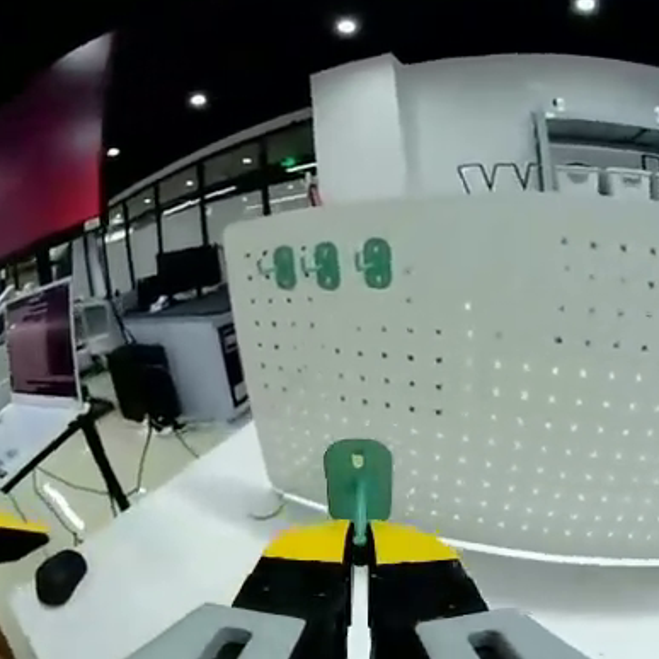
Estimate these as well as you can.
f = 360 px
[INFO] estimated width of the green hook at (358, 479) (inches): 1
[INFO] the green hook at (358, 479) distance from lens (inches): 5
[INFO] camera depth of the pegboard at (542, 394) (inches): 11
